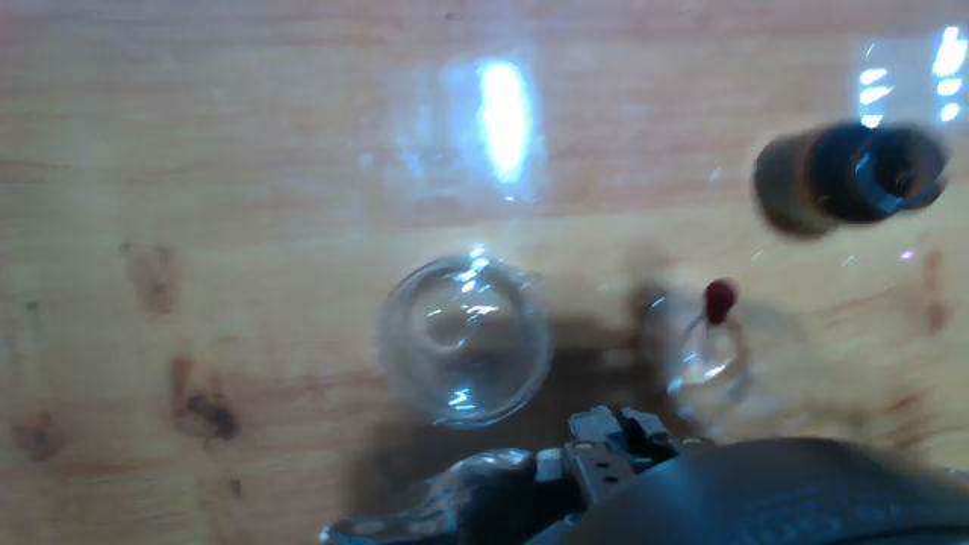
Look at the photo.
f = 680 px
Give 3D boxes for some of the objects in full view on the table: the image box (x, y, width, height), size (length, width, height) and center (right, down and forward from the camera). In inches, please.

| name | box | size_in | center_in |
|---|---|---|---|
| dark glass bottle | [754, 123, 194, 113] | [2.0, 1.9, 3.9] | [7.2, -1.9, 14.2] |
| clear bottle with red cap | [643, 280, 187, 162] | [4.5, 3.3, 0.8] | [5.9, 2.3, 16.0] |

